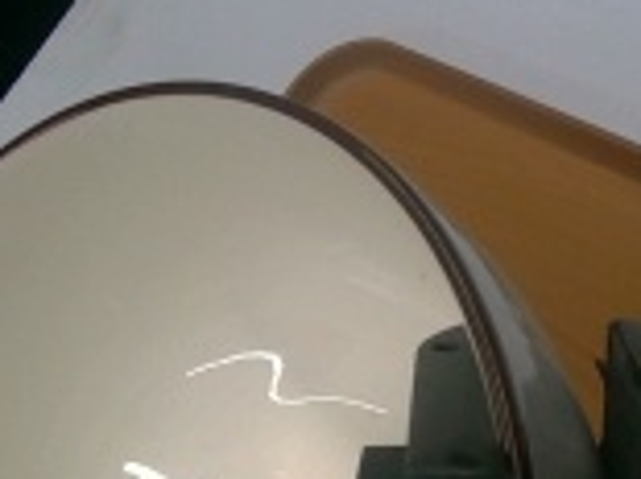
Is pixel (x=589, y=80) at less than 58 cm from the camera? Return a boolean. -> true
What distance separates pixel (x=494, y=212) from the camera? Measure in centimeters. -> 31.1
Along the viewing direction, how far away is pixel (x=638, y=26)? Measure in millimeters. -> 315
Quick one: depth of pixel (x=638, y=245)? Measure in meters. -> 0.275
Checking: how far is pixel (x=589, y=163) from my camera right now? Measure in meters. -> 0.298
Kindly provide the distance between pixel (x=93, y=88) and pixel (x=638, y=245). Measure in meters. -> 0.300
